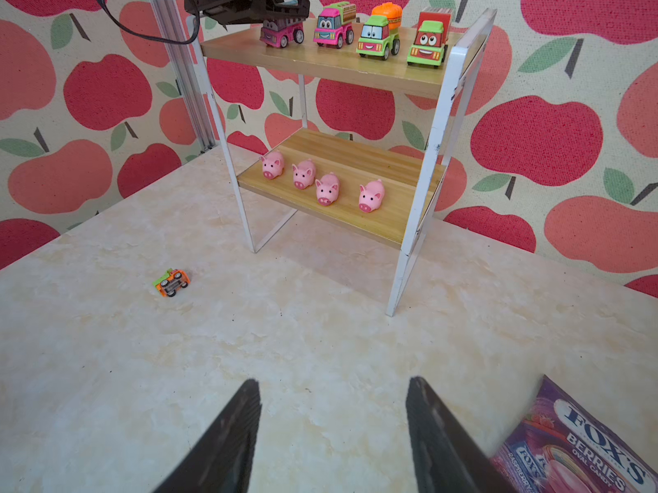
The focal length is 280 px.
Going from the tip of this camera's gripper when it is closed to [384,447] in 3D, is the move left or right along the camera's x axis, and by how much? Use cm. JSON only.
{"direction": "right", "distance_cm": 6.8}

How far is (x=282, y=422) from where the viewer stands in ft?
1.196

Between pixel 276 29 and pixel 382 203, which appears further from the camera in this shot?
pixel 382 203

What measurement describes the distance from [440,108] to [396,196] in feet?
0.608

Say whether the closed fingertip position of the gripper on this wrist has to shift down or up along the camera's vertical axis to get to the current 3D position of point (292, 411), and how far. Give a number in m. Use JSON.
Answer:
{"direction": "down", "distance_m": 0.156}

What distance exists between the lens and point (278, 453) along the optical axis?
1.130ft

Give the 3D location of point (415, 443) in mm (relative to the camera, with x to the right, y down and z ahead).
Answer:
(27, 57, 87)

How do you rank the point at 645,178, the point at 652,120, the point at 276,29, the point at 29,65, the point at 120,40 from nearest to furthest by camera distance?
the point at 276,29 → the point at 652,120 → the point at 645,178 → the point at 29,65 → the point at 120,40

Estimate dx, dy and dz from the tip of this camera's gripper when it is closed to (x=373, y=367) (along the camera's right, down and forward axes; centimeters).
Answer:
(6.5, 11.7, 31.0)

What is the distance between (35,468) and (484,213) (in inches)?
30.42

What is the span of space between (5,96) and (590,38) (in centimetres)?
95.3

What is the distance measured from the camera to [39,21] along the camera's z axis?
19.65 inches

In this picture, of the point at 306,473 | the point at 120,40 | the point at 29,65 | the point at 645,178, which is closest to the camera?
the point at 306,473

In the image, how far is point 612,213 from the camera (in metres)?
0.458

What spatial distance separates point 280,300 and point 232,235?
19.5cm

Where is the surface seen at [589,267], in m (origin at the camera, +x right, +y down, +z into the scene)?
(0.503, 0.037, 0.526)

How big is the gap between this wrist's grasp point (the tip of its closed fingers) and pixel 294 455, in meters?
0.312

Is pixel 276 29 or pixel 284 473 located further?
pixel 284 473

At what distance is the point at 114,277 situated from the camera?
520mm

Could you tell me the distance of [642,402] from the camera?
0.369 m

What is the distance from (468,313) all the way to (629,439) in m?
0.215

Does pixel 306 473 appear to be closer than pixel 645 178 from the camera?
Yes

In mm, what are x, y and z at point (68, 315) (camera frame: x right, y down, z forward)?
(-434, 107, 471)

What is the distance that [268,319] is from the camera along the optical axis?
46.0 centimetres

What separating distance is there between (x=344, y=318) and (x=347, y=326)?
0.59 inches

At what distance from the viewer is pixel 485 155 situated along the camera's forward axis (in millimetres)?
509

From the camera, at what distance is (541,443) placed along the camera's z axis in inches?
12.59
